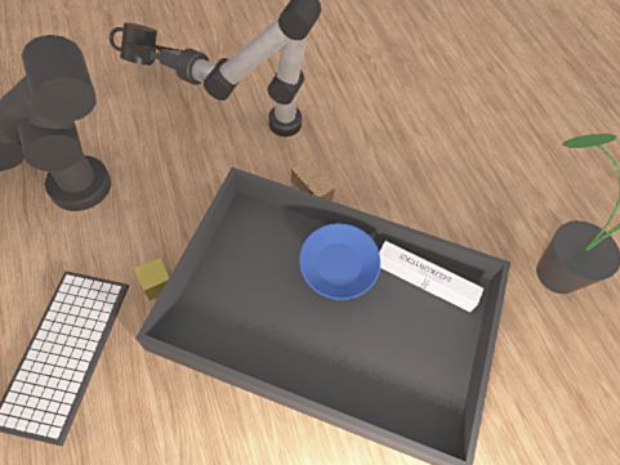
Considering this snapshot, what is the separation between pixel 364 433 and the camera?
0.848 metres

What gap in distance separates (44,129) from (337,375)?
690 mm

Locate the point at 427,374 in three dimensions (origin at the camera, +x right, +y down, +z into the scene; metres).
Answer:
(0.221, 0.267, 0.942)

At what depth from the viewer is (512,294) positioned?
1.036 meters

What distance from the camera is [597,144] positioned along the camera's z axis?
0.788m

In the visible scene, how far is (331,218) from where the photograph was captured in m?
1.067

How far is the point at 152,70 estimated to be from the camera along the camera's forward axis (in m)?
1.286

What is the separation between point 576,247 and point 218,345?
71.1 centimetres

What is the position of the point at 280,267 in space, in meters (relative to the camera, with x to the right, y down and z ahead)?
(-0.061, 0.072, 1.032)

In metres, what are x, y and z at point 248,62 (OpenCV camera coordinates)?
(-0.126, -0.346, 1.017)

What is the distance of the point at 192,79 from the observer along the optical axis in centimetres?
111.4

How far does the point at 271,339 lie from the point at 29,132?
57.7 centimetres

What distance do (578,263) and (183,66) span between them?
2.959ft

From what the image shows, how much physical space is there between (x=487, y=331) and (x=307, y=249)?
37.5 cm

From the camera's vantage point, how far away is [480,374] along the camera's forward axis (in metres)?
0.892

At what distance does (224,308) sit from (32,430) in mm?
379

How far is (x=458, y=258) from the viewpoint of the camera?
40.23 inches

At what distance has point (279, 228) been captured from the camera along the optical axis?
1.077 m
